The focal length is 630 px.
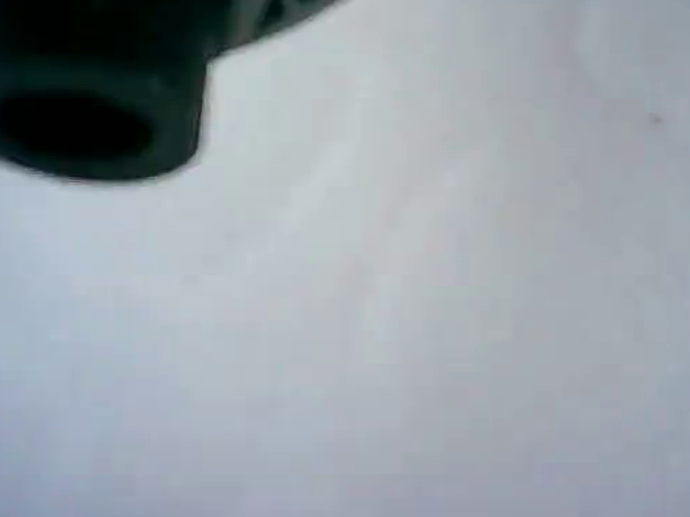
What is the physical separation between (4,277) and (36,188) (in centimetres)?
3.8

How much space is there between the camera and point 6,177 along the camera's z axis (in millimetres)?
223

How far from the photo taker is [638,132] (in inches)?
8.23

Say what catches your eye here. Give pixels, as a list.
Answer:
- black sleeve [75,107]

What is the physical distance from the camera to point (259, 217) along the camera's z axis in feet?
0.74

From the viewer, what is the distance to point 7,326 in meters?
0.24

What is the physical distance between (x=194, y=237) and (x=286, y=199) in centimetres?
3.7

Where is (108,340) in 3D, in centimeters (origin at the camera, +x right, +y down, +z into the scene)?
(-9.0, 3.1, 24.6)

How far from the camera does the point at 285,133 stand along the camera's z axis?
0.21 metres

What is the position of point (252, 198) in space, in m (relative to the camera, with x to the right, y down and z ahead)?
(-0.033, -0.021, 0.223)

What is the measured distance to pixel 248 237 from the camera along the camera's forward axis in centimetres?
22.9

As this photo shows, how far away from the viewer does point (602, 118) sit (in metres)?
0.21

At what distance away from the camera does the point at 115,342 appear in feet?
0.81
